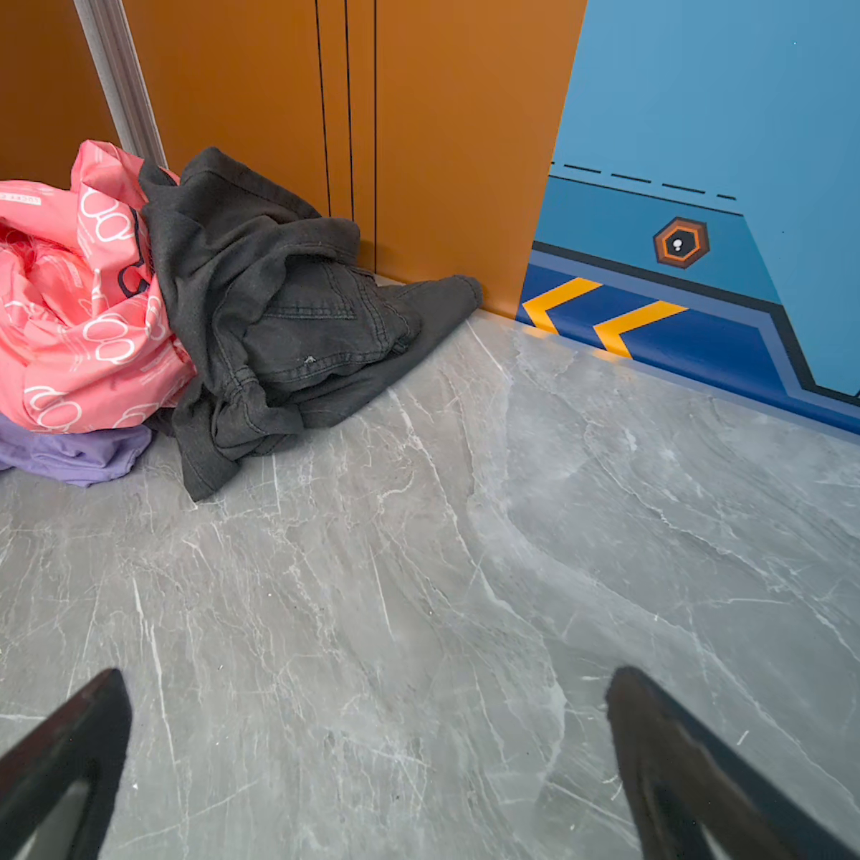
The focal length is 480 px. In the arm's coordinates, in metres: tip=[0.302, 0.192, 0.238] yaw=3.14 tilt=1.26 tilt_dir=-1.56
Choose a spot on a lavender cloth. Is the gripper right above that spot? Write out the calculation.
Lavender cloth: pixel (80, 458)
Where the gripper would land: (374, 845)
Offset right in the picture ≈ -0.238 m
Offset up in the picture ≈ 0.231 m
Picture right, in the arm's axes = (cos(yaw), sin(yaw)) = (cos(3.14), sin(3.14)) = (-1.000, 0.002)
Picture up, in the arm's axes = (-sin(yaw), cos(yaw)) = (-0.002, -1.000)
Move = offset right · picture right + offset up · picture up = -0.238 · (-1.000, 0.002) + 0.231 · (-0.002, -1.000) = (0.238, -0.231) m
Target = tip + move = (0.302, 0.192) + (0.238, -0.231) = (0.540, -0.039) m
Length of the move = √(0.238² + (-0.231)²) = 0.332 m
Lined up (within 0.02 m)? 0.332 ≥ 0.02, so no
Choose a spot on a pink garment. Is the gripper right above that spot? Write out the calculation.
Pink garment: pixel (85, 362)
Where the gripper would land: (374, 845)
Offset right in the picture ≈ -0.183 m
Offset up in the picture ≈ 0.218 m
Picture right, in the arm's axes = (cos(yaw), sin(yaw)) = (cos(3.14), sin(3.14)) = (-1.000, 0.002)
Picture up, in the arm's axes = (-sin(yaw), cos(yaw)) = (-0.002, -1.000)
Move = offset right · picture right + offset up · picture up = -0.183 · (-1.000, 0.002) + 0.218 · (-0.002, -1.000) = (0.183, -0.218) m
Target = tip + move = (0.302, 0.192) + (0.183, -0.218) = (0.485, -0.026) m
Length of the move = √(0.183² + (-0.218)²) = 0.285 m
Lined up (within 0.02 m)? 0.285 ≥ 0.02, so no
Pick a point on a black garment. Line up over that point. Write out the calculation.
Black garment: pixel (300, 338)
Where the gripper would land: (374, 845)
Offset right in the picture ≈ -0.057 m
Offset up in the picture ≈ 0.308 m
Picture right, in the arm's axes = (cos(yaw), sin(yaw)) = (cos(3.14), sin(3.14)) = (-1.000, 0.002)
Picture up, in the arm's axes = (-sin(yaw), cos(yaw)) = (-0.002, -1.000)
Move = offset right · picture right + offset up · picture up = -0.057 · (-1.000, 0.002) + 0.308 · (-0.002, -1.000) = (0.056, -0.308) m
Target = tip + move = (0.302, 0.192) + (0.056, -0.308) = (0.358, -0.116) m
Length of the move = √(0.056² + (-0.308)²) = 0.313 m
Lined up to begin with (within 0.02 m)? 0.313 ≥ 0.02, so no
